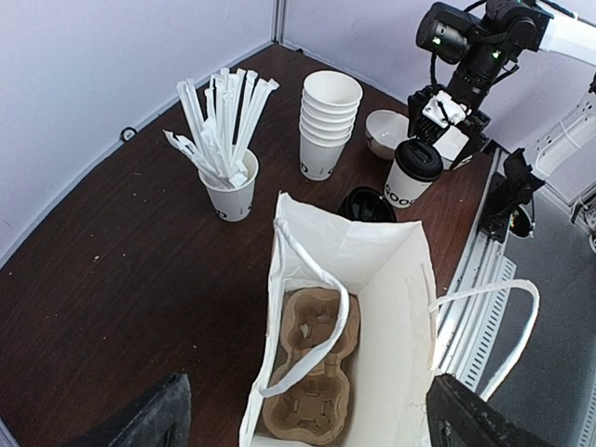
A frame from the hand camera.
range to the moulded pulp cup carrier seen at (308, 406): 37.7cm
range to the spot at pixel (418, 411): 19.5cm
range to the spot at pixel (222, 343): 42.9cm
